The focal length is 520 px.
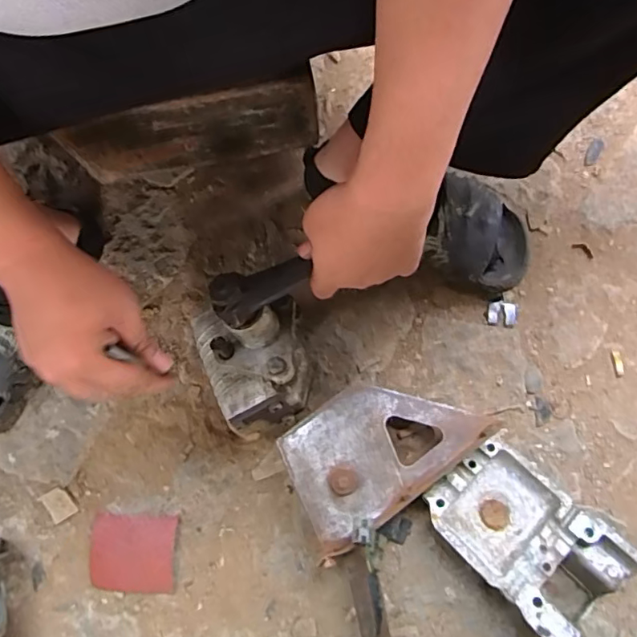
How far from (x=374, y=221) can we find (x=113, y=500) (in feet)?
1.58

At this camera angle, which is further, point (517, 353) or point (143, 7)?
point (517, 353)

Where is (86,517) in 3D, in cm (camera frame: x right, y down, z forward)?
(-27.7, 23.7, 61.6)

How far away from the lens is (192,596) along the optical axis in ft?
1.97

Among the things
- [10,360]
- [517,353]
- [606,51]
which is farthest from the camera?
[517,353]

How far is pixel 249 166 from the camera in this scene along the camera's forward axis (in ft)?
2.22

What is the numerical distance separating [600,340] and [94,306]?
23.06 inches

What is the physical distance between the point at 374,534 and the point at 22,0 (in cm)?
49.6

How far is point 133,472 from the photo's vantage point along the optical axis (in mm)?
618

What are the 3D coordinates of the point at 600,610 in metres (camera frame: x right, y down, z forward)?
(0.316, 0.327, 0.579)

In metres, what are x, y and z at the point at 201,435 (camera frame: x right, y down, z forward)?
(-0.143, 0.143, 0.634)

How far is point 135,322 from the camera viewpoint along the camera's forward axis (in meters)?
0.39

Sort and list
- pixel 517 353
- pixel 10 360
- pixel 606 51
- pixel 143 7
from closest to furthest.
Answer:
pixel 143 7 → pixel 606 51 → pixel 10 360 → pixel 517 353

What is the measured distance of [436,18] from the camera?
11.46 inches

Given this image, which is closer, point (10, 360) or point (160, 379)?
point (160, 379)

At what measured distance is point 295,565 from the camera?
0.60m

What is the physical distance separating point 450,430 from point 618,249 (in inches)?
13.53

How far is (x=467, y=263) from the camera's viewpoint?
0.61 meters

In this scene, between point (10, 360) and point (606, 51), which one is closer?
point (606, 51)

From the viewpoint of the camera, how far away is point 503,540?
0.57m

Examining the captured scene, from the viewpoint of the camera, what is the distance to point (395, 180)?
1.077 ft

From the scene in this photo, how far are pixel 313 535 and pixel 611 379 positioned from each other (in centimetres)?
41.2

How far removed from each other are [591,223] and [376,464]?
422 mm
